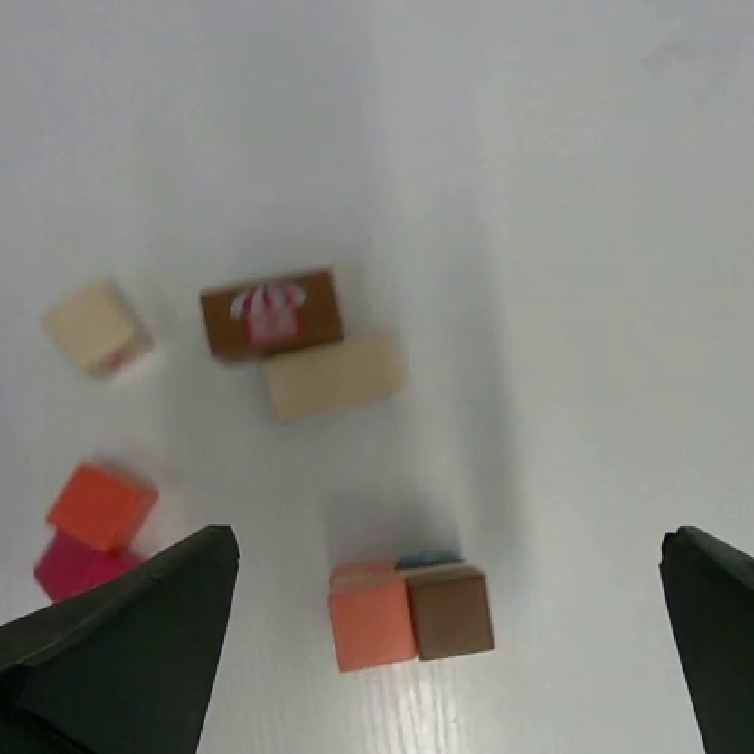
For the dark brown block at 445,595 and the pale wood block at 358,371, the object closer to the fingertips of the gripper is the dark brown block.
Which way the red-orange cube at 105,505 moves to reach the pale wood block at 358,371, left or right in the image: right.
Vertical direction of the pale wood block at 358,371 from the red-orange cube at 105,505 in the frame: up
